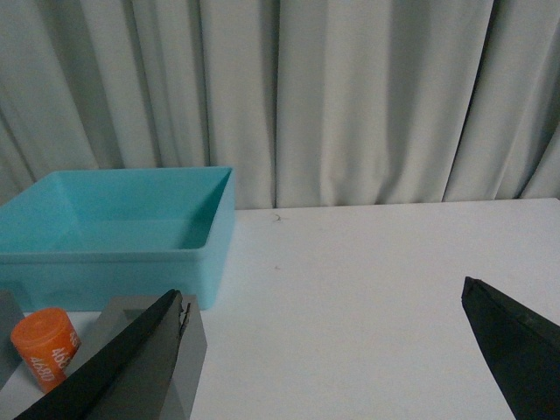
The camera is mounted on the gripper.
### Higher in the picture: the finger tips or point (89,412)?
The finger tips.

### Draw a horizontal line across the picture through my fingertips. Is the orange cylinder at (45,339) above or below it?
Below.

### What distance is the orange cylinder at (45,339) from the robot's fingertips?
32.7 centimetres.

